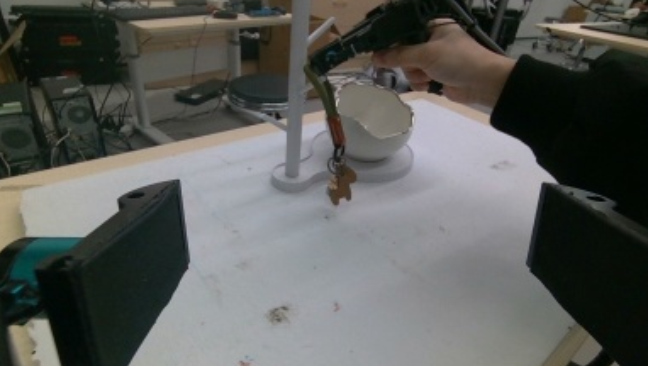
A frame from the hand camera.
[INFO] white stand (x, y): (297, 75)
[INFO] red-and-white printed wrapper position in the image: No red-and-white printed wrapper visible
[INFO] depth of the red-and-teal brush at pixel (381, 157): Not in the image
